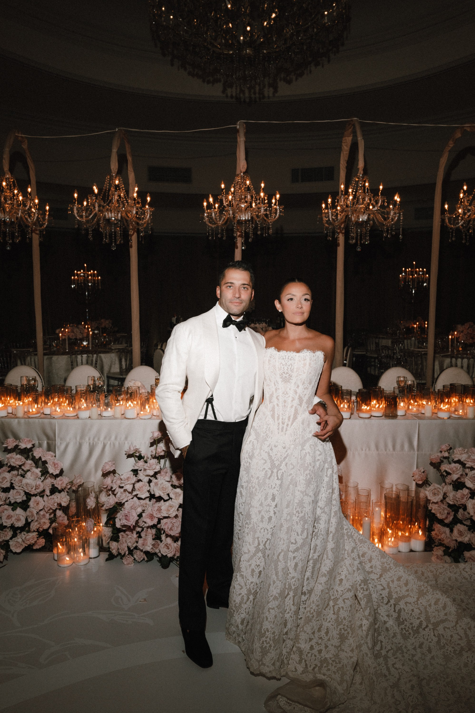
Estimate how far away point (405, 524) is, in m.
3.583
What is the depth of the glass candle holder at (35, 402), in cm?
399.6
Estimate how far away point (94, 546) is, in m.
3.514
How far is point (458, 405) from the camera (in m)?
3.950
